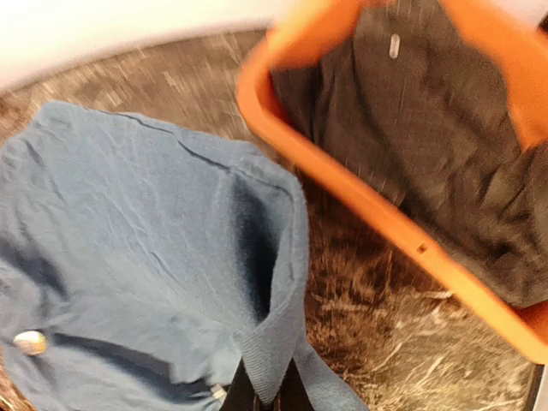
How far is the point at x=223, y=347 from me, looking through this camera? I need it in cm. 25.0 centimeters
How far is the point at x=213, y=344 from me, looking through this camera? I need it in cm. 25.2 centimeters
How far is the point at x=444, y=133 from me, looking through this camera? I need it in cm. 23.3 centimeters
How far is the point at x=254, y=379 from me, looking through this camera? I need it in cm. 6.9 centimeters
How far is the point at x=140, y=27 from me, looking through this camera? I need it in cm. 38.0 centimeters
